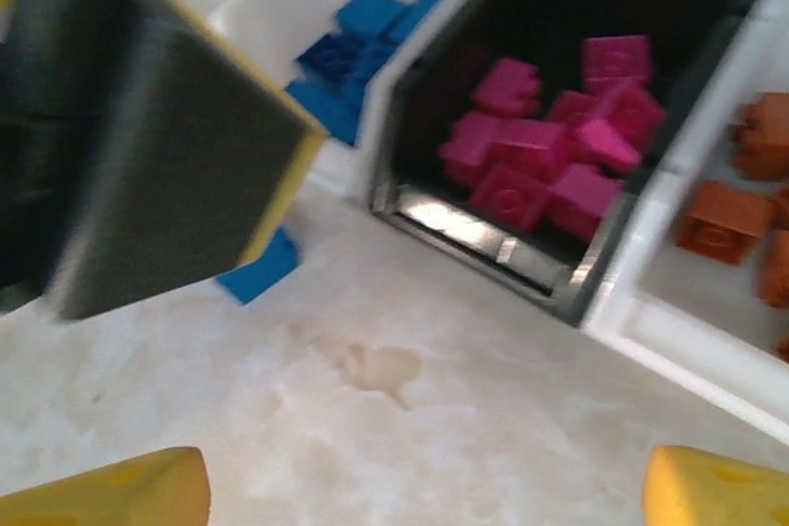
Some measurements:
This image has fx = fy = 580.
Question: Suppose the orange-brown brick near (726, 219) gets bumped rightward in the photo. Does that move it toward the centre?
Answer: No.

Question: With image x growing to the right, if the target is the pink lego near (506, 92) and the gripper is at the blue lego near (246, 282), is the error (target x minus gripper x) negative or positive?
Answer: Positive.

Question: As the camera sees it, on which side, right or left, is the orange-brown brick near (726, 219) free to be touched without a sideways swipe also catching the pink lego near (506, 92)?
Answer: Right.

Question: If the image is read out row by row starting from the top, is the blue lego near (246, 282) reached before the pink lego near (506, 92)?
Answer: No.

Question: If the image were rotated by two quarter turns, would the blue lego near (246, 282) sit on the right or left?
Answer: Right.

